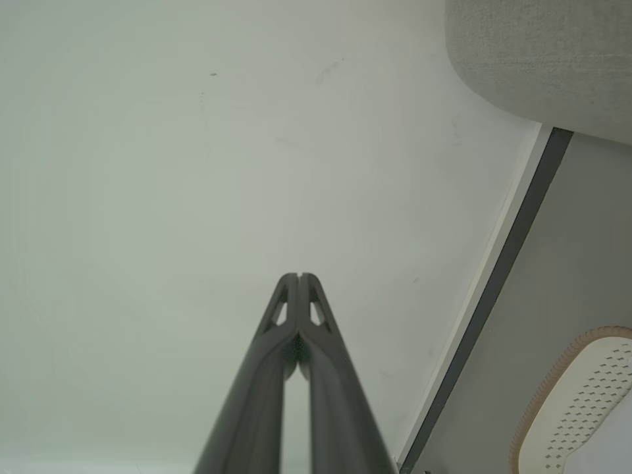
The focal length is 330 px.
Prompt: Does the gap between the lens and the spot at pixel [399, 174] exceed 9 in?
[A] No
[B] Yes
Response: B

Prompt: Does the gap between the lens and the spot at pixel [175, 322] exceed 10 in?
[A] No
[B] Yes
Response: B

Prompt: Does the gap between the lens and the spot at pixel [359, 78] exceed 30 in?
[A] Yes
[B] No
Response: B

